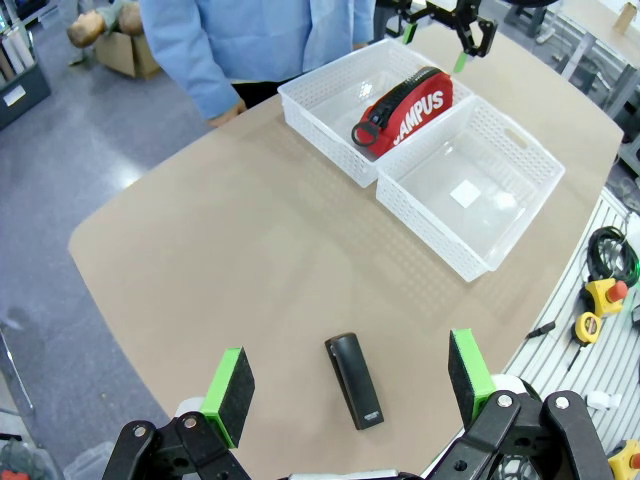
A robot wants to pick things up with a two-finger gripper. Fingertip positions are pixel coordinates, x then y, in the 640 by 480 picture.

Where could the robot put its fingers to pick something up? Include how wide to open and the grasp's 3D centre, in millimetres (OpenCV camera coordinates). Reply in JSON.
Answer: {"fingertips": [[332, 387], [372, 373]], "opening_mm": 53, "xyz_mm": [39, 164, 421]}

